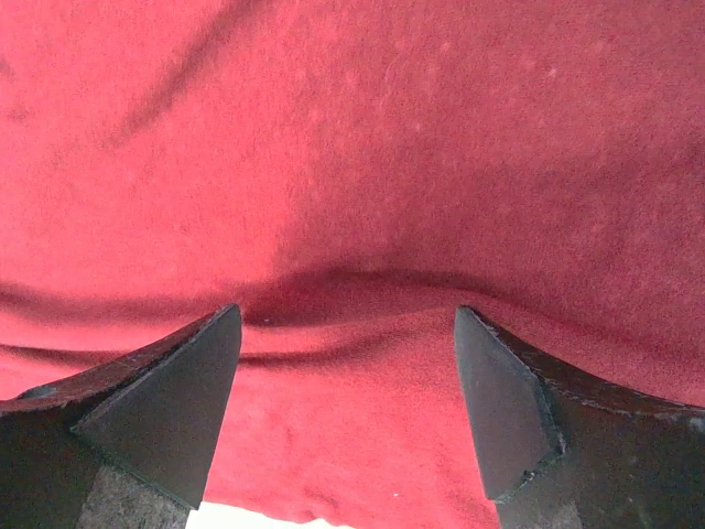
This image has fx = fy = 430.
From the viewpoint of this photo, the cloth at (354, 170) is 0.13 m away.
